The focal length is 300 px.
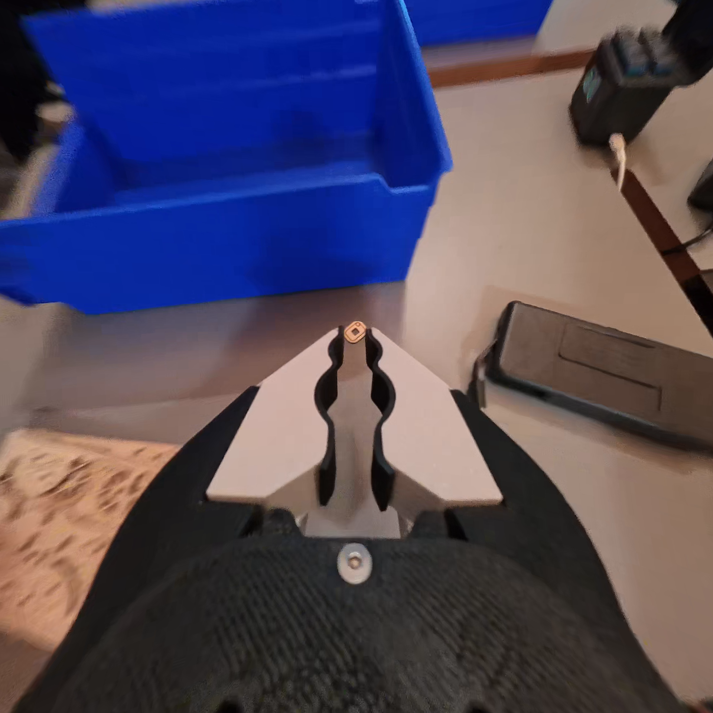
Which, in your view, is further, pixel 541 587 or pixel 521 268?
pixel 521 268

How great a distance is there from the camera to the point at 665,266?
9.14 inches

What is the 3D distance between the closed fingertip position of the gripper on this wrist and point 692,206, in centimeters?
32.0

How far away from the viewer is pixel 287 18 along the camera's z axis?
0.233m

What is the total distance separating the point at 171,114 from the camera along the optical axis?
0.278m

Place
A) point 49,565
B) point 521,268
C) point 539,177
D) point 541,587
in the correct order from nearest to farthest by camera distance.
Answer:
point 541,587 < point 49,565 < point 521,268 < point 539,177

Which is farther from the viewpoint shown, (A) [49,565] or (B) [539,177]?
(B) [539,177]

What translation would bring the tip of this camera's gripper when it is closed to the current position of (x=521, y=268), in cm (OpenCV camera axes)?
(13.3, -5.7, 8.8)

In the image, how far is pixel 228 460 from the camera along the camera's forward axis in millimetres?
71

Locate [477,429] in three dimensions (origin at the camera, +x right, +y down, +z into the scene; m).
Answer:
(0.032, 0.020, 0.080)

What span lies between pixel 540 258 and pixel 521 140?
0.144 metres

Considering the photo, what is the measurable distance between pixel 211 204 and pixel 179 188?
0.668 feet

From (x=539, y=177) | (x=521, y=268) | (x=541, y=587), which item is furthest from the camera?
(x=539, y=177)

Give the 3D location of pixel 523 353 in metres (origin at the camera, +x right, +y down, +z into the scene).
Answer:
(0.107, -0.002, 0.192)

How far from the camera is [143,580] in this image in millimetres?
51

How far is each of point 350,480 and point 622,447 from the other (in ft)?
0.561

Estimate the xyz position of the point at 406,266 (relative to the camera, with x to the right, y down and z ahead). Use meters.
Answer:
(0.037, -0.067, 0.221)

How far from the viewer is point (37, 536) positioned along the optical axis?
0.576 feet

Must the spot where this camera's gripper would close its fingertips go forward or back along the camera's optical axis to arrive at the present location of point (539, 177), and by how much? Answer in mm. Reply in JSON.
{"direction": "forward", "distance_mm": 123}

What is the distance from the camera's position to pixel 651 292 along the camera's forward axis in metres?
0.225

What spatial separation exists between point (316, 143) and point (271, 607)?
0.368 metres

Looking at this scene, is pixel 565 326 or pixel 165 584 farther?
pixel 565 326

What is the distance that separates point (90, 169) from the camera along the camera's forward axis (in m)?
0.269

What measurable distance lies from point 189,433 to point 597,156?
1.394 feet

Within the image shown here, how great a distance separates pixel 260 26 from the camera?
23.6 centimetres

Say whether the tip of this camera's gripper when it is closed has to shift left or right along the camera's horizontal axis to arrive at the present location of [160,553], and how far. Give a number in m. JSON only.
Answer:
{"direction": "left", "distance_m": 0.036}
